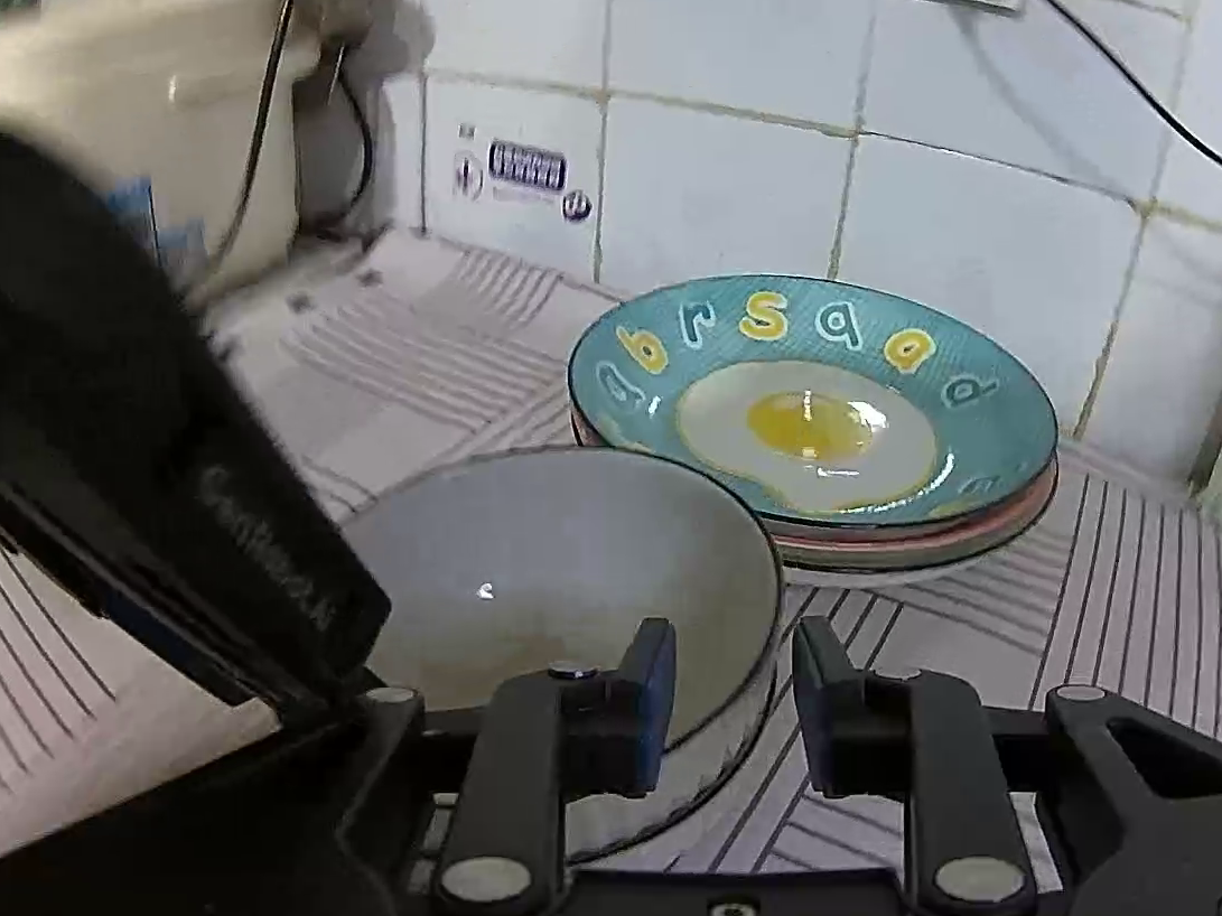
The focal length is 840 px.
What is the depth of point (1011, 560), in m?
0.325
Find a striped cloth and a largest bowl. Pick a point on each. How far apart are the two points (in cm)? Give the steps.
Striped cloth: pixel (416, 360), depth ~ 41.9 cm
Largest bowl: pixel (832, 400), depth ~ 37.5 cm
Gap across the image ~ 21.4 cm
Depth gap = 41.9 - 37.5 = 4.4 cm
Straight-line distance = sqrt(gap across the image**2 + depth gap**2) = sqrt(21.4**2 + 4.4**2) = 21.8 cm
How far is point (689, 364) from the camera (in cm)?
38.6
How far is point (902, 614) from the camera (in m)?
0.294
